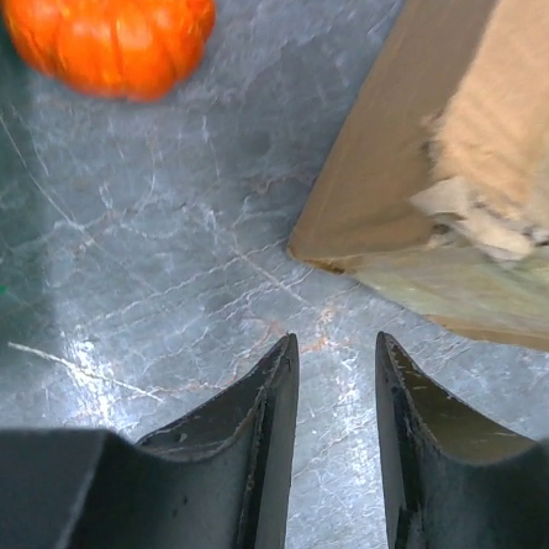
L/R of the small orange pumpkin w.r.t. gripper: Left.
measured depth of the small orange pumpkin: 0.17 meters.
